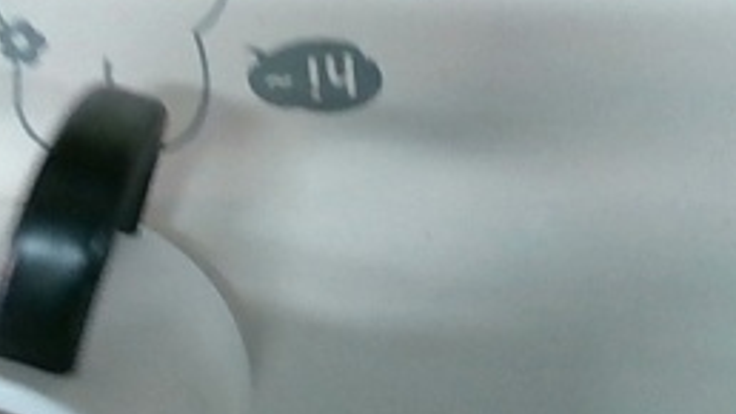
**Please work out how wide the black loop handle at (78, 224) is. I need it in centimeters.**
Looks like 1.5 centimeters.

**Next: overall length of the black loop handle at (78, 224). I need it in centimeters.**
Roughly 5.1 centimeters at its longest.

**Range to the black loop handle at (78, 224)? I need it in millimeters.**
Maybe 172 millimeters.

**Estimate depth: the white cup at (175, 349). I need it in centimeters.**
Looks like 20.2 centimeters.

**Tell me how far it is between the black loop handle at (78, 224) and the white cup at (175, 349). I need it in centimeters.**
Roughly 4.2 centimeters.

